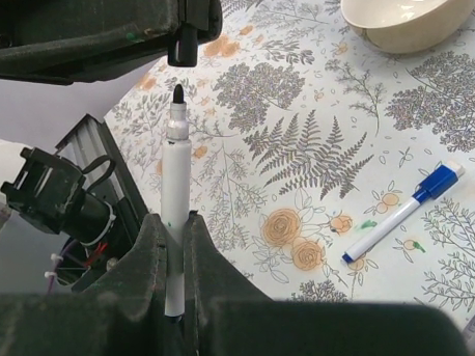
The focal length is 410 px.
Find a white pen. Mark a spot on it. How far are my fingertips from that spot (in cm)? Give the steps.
Where the fingertips would meet: at (178, 225), depth ≈ 14.9 cm
White pen: at (434, 186), depth ≈ 30.4 cm
Forward = object depth - fingertip depth = 30.4 - 14.9 = 15.5 cm
Right of the fingertips ≈ 19.1 cm
Down from the fingertips ≈ -0.9 cm
Distance = sqrt(forward^2 + right^2 + down^2) = sqrt(15.5^2 + 19.1^2 + (-0.9)^2) = 24.6 cm
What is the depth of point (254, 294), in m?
0.085
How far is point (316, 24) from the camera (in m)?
0.515
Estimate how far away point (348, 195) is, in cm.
35.8
